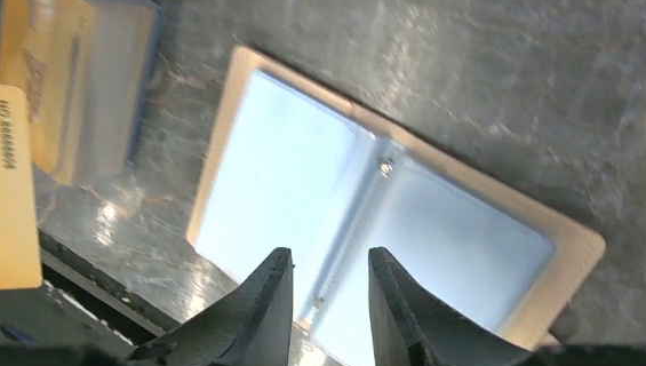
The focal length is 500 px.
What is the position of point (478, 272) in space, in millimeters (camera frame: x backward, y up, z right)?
(-177, -33, 56)

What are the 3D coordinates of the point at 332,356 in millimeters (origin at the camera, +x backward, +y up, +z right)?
(-215, -76, 4)

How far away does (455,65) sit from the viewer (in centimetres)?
17.2

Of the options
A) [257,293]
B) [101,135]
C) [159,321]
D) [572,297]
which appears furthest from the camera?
[159,321]

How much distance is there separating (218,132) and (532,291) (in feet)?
0.478

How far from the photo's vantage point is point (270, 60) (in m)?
0.204

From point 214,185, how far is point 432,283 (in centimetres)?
10.5

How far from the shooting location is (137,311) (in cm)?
29.3

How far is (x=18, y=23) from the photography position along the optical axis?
0.222m

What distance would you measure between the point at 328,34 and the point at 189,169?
9.9 centimetres

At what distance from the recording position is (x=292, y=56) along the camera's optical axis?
0.202 meters

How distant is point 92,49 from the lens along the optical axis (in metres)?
0.209

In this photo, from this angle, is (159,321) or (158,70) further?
(159,321)

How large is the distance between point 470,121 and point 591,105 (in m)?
0.038

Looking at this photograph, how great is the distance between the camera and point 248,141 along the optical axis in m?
0.209

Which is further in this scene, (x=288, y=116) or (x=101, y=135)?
(x=101, y=135)

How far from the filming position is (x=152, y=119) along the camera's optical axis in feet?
0.819

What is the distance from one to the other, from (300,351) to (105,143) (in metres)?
0.137

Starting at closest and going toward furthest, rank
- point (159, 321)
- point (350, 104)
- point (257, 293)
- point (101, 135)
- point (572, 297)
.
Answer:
point (257, 293), point (572, 297), point (350, 104), point (101, 135), point (159, 321)

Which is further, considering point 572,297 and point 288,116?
point 288,116

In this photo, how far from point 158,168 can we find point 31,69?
70mm

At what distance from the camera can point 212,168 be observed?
0.233 m

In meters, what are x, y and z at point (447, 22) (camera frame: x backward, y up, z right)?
(-0.170, 0.055, 0.043)
